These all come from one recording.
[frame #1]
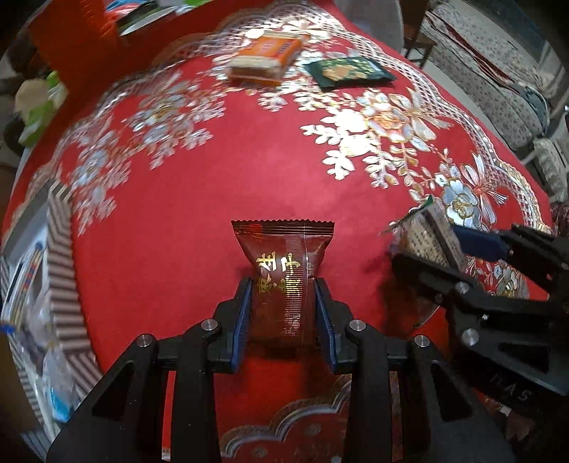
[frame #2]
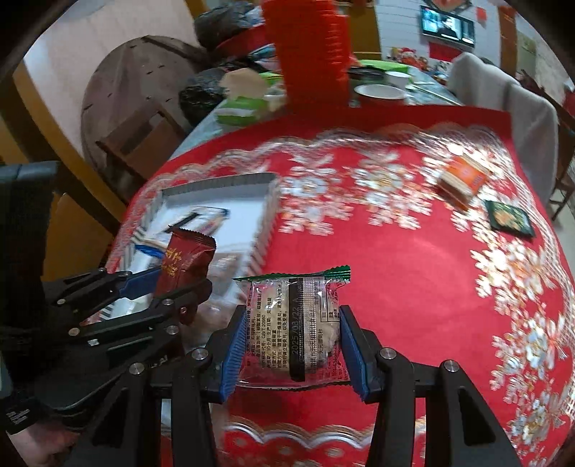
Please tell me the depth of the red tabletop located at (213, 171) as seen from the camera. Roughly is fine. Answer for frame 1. The red tabletop located at (213, 171) sits about 16 cm away.
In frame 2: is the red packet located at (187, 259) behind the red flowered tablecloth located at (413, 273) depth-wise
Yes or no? no
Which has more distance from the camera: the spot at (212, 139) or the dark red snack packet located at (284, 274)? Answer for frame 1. It's the spot at (212, 139).
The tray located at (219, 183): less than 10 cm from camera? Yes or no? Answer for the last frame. no
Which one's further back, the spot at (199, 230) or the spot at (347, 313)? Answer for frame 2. I think the spot at (199, 230).
